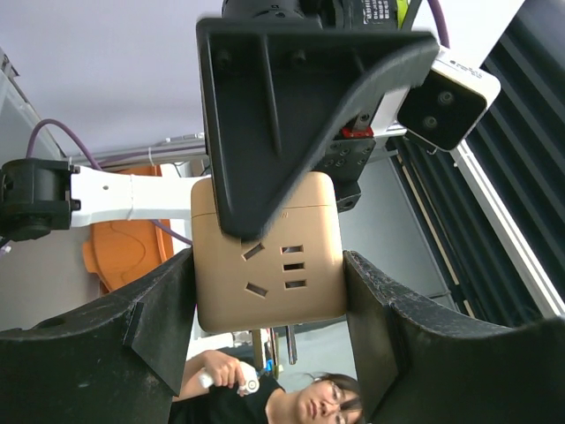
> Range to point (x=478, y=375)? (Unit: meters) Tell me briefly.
The distance between the lens and point (x=478, y=375) is 0.050 m.
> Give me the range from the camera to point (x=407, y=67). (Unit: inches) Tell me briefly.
Along the camera's viewing axis, point (x=407, y=67) is 5.6 in out.
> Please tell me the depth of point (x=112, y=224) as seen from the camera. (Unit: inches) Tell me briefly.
The camera is separated from point (x=112, y=224) by 30.5 in.
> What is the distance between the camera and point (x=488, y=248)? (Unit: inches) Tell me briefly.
Point (x=488, y=248) has a depth from the camera of 103.4 in.
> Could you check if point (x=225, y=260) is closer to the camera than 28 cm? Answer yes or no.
yes
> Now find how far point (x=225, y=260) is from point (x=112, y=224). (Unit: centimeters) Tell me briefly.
The Euclidean distance from point (x=112, y=224) to point (x=225, y=260) measures 74.9 cm.
